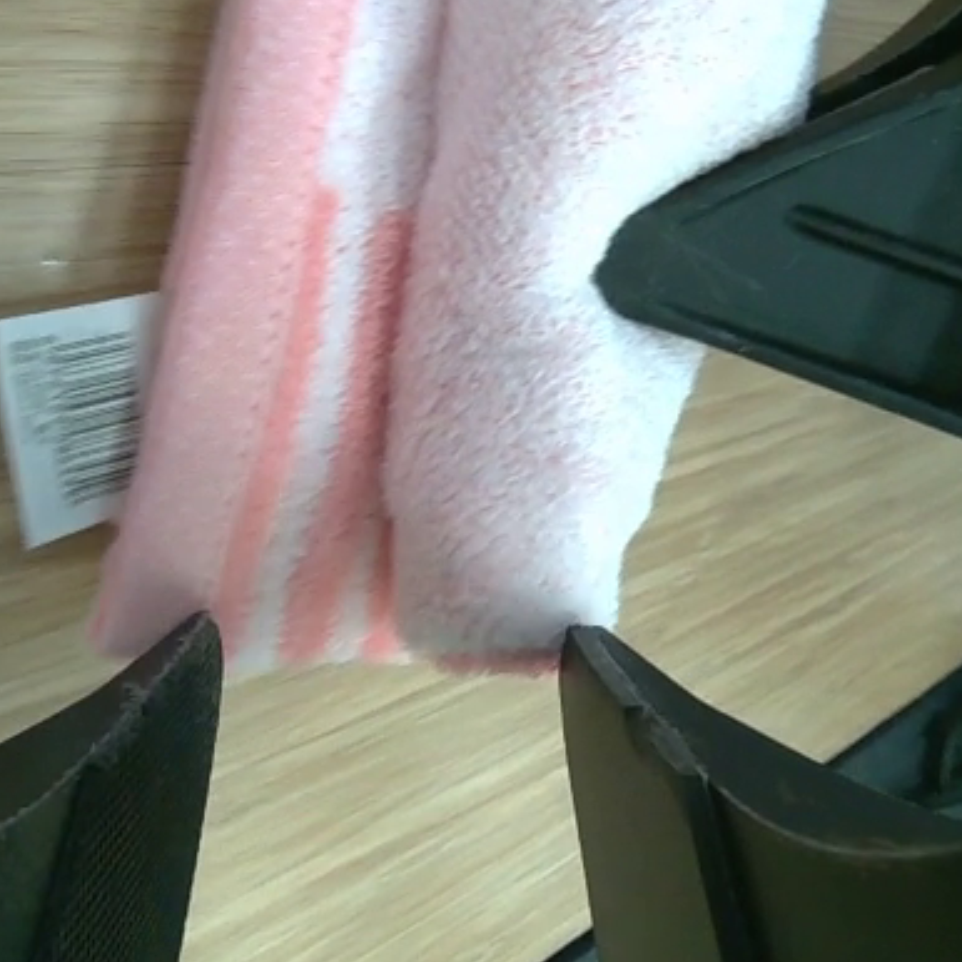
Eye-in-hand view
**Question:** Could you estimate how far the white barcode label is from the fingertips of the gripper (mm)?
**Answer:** 64

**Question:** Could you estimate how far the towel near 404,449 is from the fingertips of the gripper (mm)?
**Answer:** 29

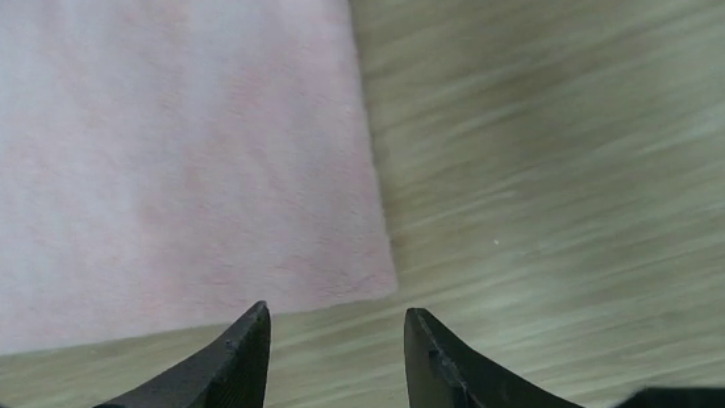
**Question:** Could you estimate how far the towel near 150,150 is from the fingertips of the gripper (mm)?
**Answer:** 157

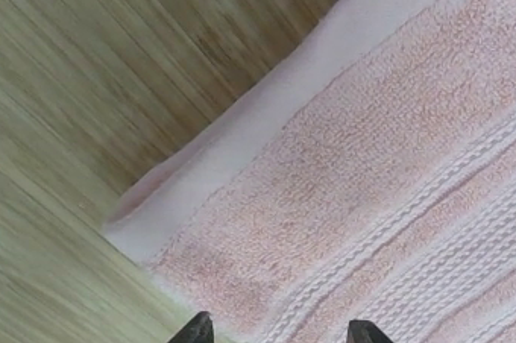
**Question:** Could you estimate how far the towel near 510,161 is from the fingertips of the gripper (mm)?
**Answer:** 92

